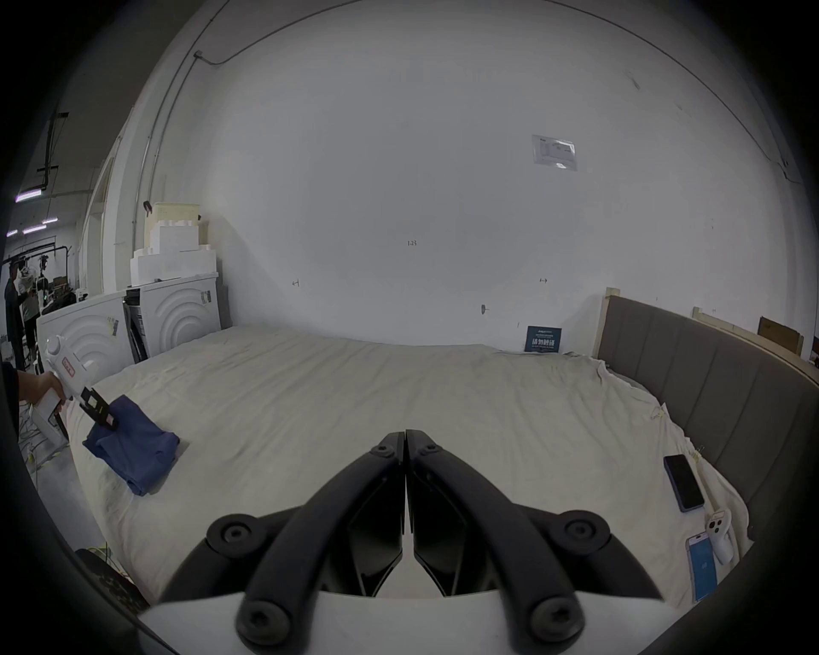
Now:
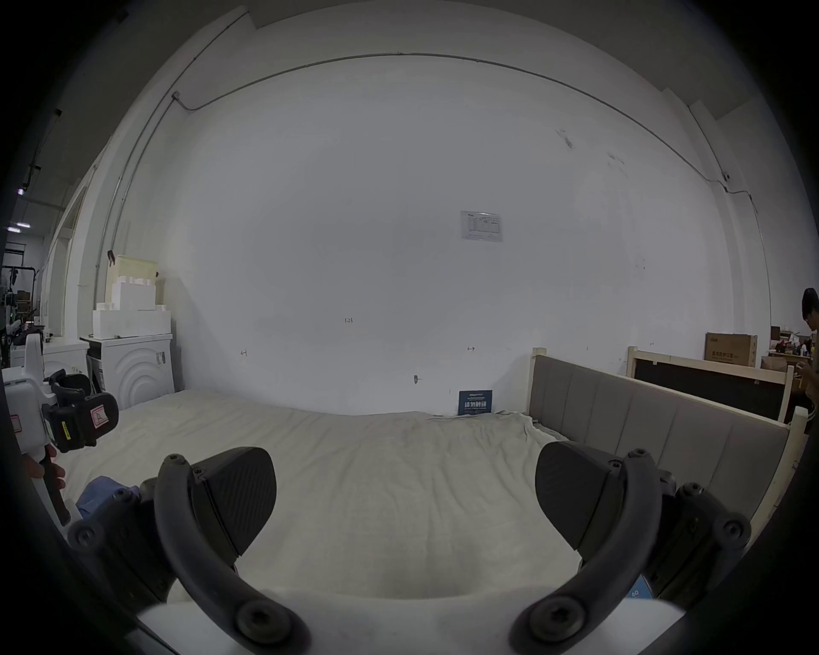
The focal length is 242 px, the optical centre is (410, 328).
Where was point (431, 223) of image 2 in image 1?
[500, 145]
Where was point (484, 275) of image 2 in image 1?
[559, 204]
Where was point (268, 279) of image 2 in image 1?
[321, 204]
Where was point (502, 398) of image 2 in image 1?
[571, 338]
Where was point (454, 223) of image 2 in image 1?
[525, 147]
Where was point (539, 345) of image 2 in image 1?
[613, 285]
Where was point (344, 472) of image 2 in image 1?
[411, 403]
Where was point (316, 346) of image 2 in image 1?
[375, 271]
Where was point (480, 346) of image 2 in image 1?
[552, 280]
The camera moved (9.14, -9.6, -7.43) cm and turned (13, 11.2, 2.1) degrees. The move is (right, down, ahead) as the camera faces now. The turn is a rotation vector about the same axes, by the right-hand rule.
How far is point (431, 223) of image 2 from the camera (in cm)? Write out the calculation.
Same point in image 1: (500, 145)
Lens distortion: too large to triangulate
Depth ≈ 115.9 cm
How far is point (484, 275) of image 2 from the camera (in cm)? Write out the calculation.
Same point in image 1: (559, 204)
Lens distortion: too large to triangulate
Depth ≈ 117.0 cm
